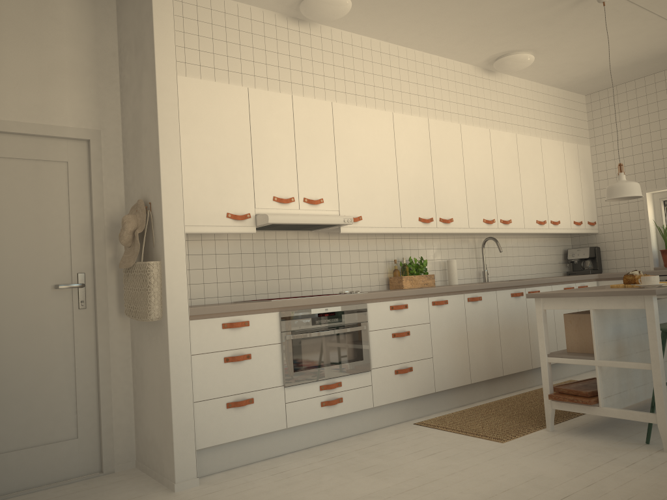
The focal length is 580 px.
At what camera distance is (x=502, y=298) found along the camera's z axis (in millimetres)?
4800

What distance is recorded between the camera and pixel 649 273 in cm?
529

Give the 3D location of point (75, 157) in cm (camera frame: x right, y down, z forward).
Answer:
(-153, -52, 343)

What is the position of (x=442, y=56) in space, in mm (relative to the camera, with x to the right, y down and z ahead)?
(938, -1630, 4968)

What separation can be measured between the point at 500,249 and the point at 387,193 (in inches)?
57.9

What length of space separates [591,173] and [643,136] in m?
0.62

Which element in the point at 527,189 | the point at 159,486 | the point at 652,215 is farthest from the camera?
the point at 652,215

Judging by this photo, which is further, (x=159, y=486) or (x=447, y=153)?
(x=447, y=153)

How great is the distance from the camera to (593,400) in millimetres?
3360

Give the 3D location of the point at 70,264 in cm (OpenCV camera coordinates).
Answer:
(-154, 11, 337)

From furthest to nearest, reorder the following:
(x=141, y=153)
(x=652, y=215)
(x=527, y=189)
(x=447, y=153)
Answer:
(x=652, y=215) > (x=527, y=189) > (x=447, y=153) > (x=141, y=153)

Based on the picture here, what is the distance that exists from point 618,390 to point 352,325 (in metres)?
1.66

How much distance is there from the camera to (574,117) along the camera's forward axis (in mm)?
6199

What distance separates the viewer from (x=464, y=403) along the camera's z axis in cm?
448

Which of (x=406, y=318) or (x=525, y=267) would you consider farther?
(x=525, y=267)

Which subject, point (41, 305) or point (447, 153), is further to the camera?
point (447, 153)

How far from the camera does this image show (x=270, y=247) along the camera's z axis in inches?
163

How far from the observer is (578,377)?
5339mm

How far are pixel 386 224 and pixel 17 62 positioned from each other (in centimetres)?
261

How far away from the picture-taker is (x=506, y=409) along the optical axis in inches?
167

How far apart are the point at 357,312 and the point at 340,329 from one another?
0.19m

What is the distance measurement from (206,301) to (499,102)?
3359 mm

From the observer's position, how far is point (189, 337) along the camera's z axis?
308 cm
